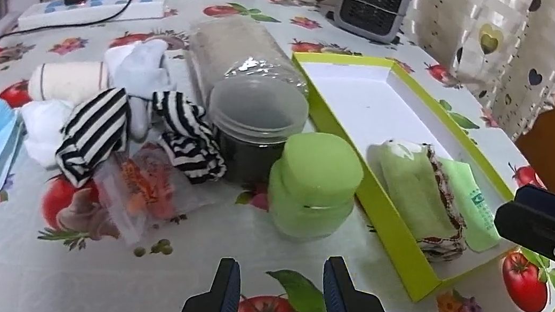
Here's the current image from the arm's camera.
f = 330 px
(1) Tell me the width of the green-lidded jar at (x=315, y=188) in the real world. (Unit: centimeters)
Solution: roughly 5.6 cm
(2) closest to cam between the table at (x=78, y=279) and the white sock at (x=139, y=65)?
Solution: The table sits closer.
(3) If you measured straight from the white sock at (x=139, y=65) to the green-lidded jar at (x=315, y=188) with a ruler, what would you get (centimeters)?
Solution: The distance is about 17.5 cm.
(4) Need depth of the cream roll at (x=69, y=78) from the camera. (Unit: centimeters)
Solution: 23.9 cm from the camera.
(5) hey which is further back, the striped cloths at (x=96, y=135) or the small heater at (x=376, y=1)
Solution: Looks like the small heater.
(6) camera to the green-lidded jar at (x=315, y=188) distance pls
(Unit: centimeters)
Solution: Depth: 18.5 cm.
